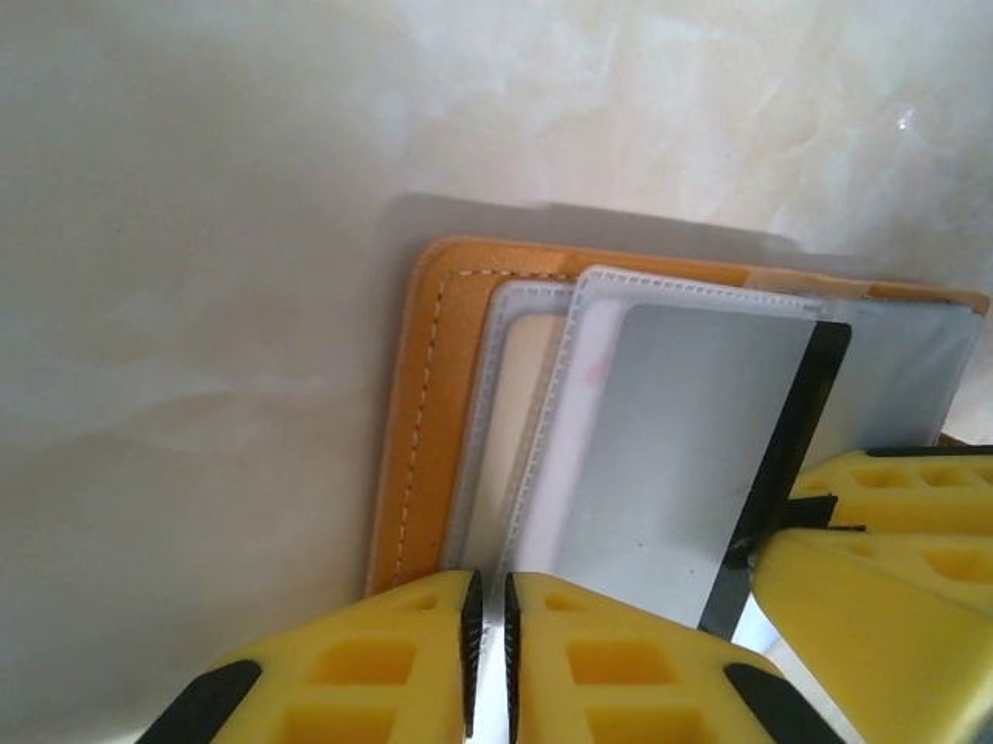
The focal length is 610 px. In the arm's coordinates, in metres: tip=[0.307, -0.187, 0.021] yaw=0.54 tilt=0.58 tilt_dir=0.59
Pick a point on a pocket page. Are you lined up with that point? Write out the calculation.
Pocket page: at (520, 450)
Spot straight below the gripper: (478, 584)
Error right in the picture ≈ 0.008 m
Error up in the picture ≈ 0.022 m
Picture right, in the arm's axes = (cos(yaw), sin(yaw)) = (cos(0.54), sin(0.54)) = (0.858, 0.514)
Picture up, in the arm's axes = (-sin(yaw), cos(yaw)) = (-0.514, 0.858)
Move = error right × picture right + error up × picture up = 0.008 × (0.858, 0.514) + 0.022 × (-0.514, 0.858) = (-0.004, 0.023) m
Goal = tip + move = (0.307, -0.187) + (-0.004, 0.023) = (0.303, -0.164) m
Distance to move = √((-0.004)² + 0.023²) = 0.023 m
Lined up (within 0.02 m)? 0.023 ≥ 0.02, so no
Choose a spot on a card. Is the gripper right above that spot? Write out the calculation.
Card: at (730, 450)
Spot straight below the gripper: (478, 584)
Error right in the picture ≈ 0.054 m
Error up in the picture ≈ 0.008 m
Picture right, in the arm's axes = (cos(yaw), sin(yaw)) = (cos(0.54), sin(0.54)) = (0.858, 0.514)
Picture up, in the arm's axes = (-sin(yaw), cos(yaw)) = (-0.514, 0.858)
Move = error right × picture right + error up × picture up = 0.054 × (0.858, 0.514) + 0.008 × (-0.514, 0.858) = (0.042, 0.035) m
Goal = tip + move = (0.307, -0.187) + (0.042, 0.035) = (0.349, -0.152) m
Distance to move = √(0.042² + 0.035²) = 0.055 m
Lined up (within 0.02 m)? 0.055 ≥ 0.02, so no
